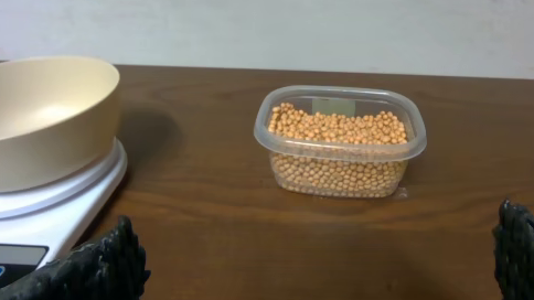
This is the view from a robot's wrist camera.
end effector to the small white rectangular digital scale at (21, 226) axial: 15 centimeters
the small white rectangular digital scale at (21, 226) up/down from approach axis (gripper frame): 12 centimeters down
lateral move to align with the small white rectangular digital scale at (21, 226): 23 centimeters to the left
